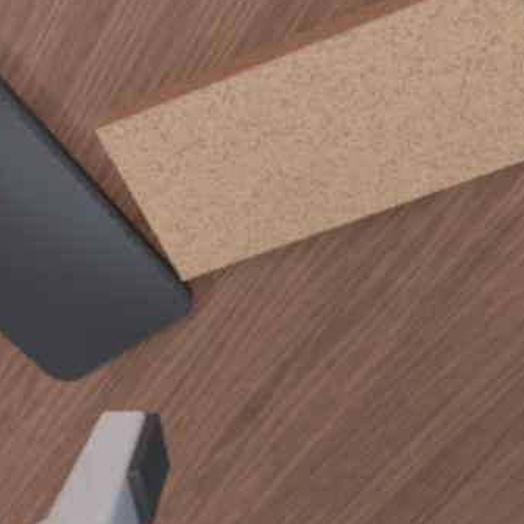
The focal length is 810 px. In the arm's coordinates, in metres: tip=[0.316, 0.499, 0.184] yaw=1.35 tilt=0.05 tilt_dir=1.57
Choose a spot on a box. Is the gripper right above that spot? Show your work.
Box: pixel (337, 120)
Spot straight below the gripper: (382, 115)
Error right in the image ~ -0.015 m
Error up in the image ~ -0.001 m
Image right, in the arm's axes = (cos(yaw), sin(yaw)) = (cos(1.35), sin(1.35)) = (0.219, 0.976)
Image up, in the arm's axes = (-sin(yaw), cos(yaw)) = (-0.976, 0.219)
Move = error right * image right + error up * image up = -0.015 * (0.219, 0.976) + (-0.001) * (-0.976, 0.219) = (-0.002, -0.015) m
New position = tip + move = (0.316, 0.499) + (-0.002, -0.015) = (0.314, 0.484) m
Length of the move = sqrt((-0.002)**2 + (-0.015)**2) = 0.015 m
Lined up (within 0.02 m)? 0.015 < 0.02, so yes
